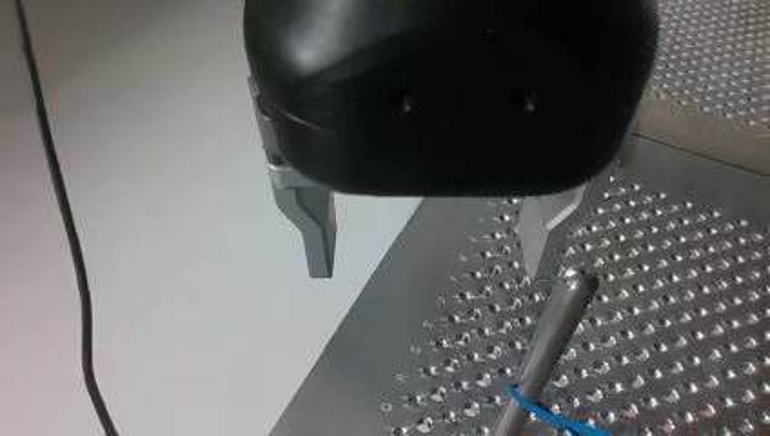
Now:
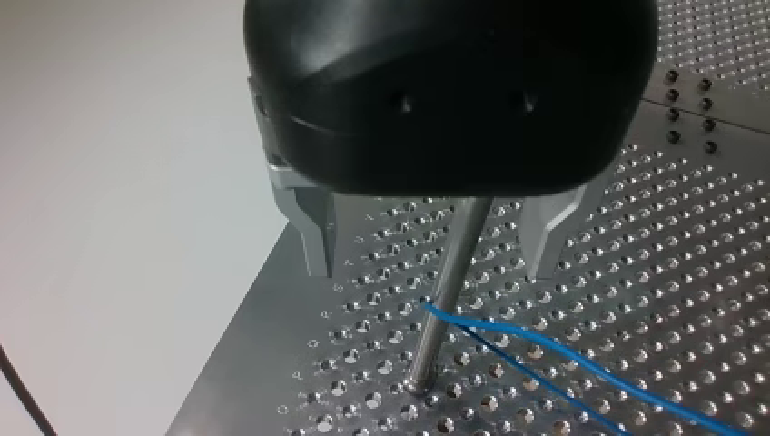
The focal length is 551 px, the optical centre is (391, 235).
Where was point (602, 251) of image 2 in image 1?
[703, 335]
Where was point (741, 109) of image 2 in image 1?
out of view
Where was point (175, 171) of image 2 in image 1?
[267, 218]
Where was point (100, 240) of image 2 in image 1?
[194, 281]
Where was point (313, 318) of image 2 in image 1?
[388, 379]
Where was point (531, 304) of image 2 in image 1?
[621, 387]
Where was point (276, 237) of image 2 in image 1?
[358, 291]
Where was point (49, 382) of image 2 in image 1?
[134, 418]
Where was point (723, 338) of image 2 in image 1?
out of view
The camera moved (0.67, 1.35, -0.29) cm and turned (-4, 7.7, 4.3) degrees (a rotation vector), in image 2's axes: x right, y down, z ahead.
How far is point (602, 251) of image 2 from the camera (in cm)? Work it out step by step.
Same point in image 1: (703, 335)
Lens distortion: small
With the camera's turn undone = (703, 335) rotated by (4, -7.7, -4.3) degrees = (614, 271)
Disparity in y = 271 - 251 = 20 px
Pixels from centre = 271 - 235 = 36 px
Depth = (focal length * move down - pixels from centre * move ahead) / disparity = (551 * 1.35 - 36 * (-0.29)) / 20 = (743.85 - (-10.44)) / 20 = 754.29 / 20 = 37.7 cm
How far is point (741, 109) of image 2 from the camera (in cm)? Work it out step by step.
Same point in image 1: out of view, so can't triangulate
Depth by eye ~ 49.3 cm
